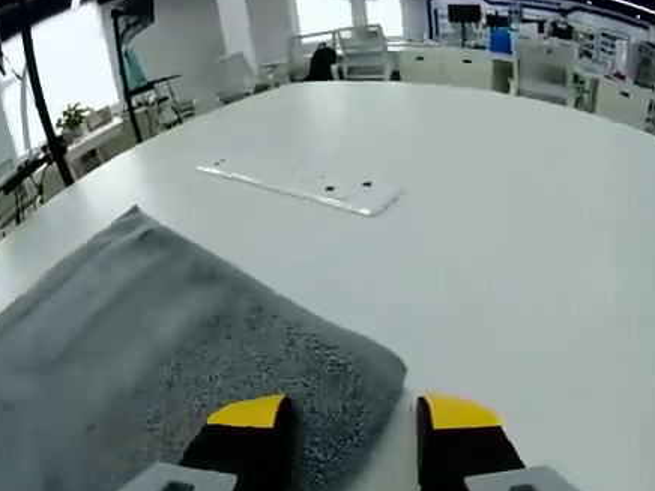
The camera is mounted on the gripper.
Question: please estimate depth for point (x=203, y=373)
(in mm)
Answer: ~142 mm

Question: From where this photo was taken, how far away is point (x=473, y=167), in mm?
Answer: ~291 mm

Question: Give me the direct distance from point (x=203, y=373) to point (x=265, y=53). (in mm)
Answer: ~4599 mm

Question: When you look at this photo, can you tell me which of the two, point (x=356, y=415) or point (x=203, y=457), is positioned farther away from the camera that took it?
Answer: point (x=356, y=415)

